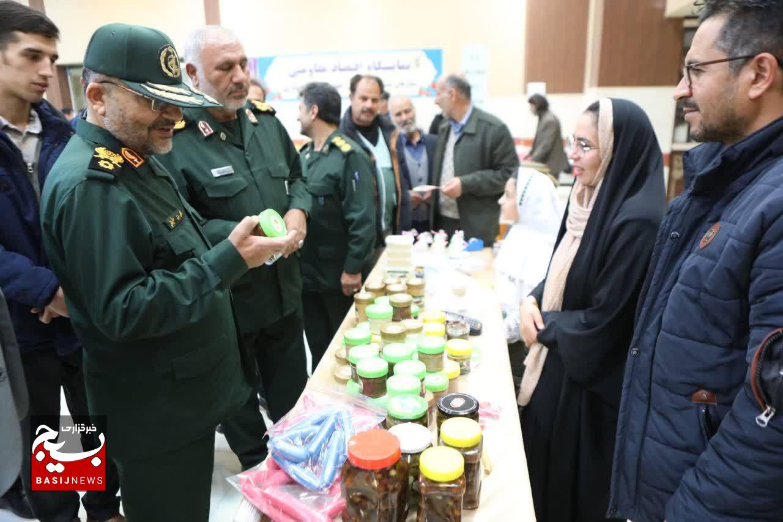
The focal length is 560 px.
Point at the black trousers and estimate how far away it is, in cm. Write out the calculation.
Pixel: (274, 385)
Edges: (242, 468), (300, 308)
Apparent size = √((300 − 242)² + (468 − 308)²) = 170 px
Physical size ≈ 52.7 cm
Distance from the camera = focal length × physical size / apparent size = 560 × 52.7 / 170 = 173.6 cm
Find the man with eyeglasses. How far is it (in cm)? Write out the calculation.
Pixel: (147, 278)
Edges: (115, 24), (178, 517)
Apparent size = √((178 − 115)² + (517 − 24)²) = 497 px
Physical size ≈ 92.8 cm
Distance from the camera = focal length × physical size / apparent size = 560 × 92.8 / 497 = 104.6 cm
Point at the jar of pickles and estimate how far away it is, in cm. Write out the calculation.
Pixel: (470, 452)
Edges: (458, 417), (478, 507)
Apparent size = √((478 − 458)² + (507 − 417)²) = 92 px
Physical size ≈ 13.4 cm
Distance from the camera = focal length × physical size / apparent size = 560 × 13.4 / 92 = 81.6 cm
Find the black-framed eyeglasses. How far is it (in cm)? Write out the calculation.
Pixel: (154, 102)
Edges: (98, 81), (167, 108)
Apparent size = √((167 − 98)² + (108 − 81)²) = 74 px
Physical size ≈ 13.4 cm
Distance from the camera = focal length × physical size / apparent size = 560 × 13.4 / 74 = 101.4 cm
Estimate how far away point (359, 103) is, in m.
2.418
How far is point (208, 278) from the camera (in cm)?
103.5
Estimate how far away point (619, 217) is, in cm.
116.7
